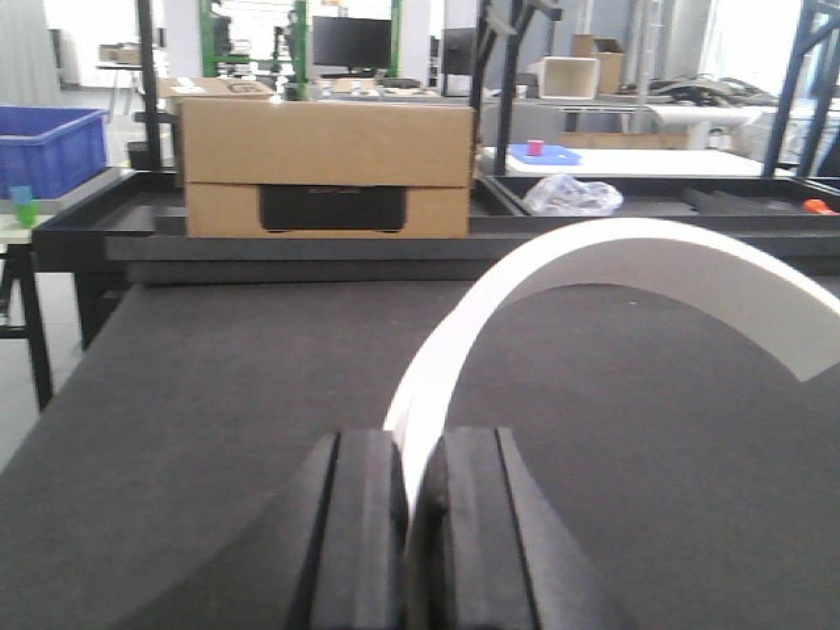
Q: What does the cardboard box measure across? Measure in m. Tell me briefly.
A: 0.212 m, roughly.
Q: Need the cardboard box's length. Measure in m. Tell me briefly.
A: 0.456 m end to end.
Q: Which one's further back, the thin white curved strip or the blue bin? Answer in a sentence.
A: That's the blue bin.
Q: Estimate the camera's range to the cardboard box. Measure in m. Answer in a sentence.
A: That's 1.041 m.
